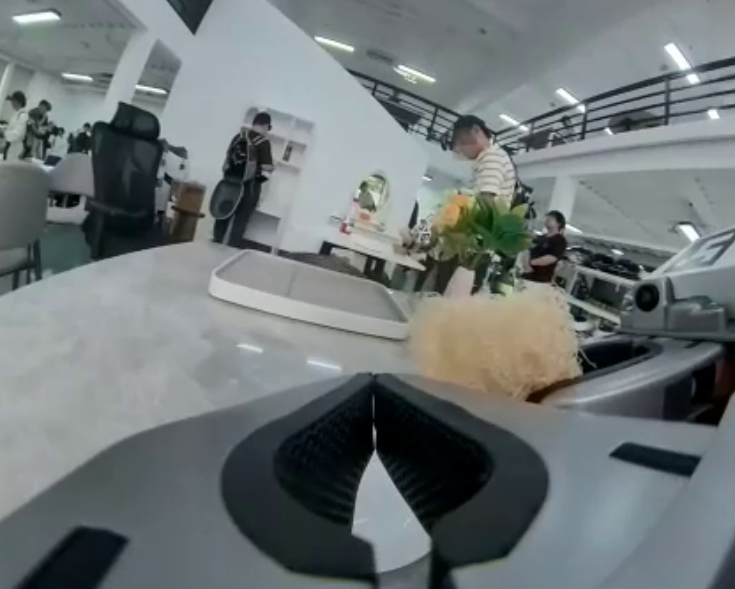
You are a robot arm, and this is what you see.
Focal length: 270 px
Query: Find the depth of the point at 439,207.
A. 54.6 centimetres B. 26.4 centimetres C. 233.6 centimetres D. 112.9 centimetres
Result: A. 54.6 centimetres
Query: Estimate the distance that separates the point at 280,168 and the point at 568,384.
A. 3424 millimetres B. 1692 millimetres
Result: A. 3424 millimetres
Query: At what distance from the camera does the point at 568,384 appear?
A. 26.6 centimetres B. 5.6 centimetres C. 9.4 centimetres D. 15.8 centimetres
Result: C. 9.4 centimetres
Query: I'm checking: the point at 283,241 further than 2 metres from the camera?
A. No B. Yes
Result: B. Yes
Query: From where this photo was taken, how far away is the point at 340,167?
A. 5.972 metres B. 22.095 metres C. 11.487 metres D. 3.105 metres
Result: D. 3.105 metres
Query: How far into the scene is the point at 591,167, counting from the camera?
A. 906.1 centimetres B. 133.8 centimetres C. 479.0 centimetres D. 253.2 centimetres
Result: D. 253.2 centimetres
